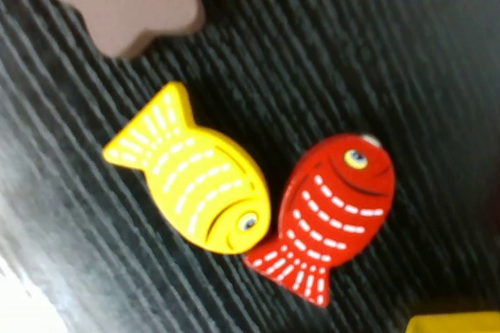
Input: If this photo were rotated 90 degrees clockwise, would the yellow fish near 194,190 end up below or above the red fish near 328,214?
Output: Above
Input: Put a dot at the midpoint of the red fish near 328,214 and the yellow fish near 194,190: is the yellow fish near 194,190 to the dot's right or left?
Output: Left
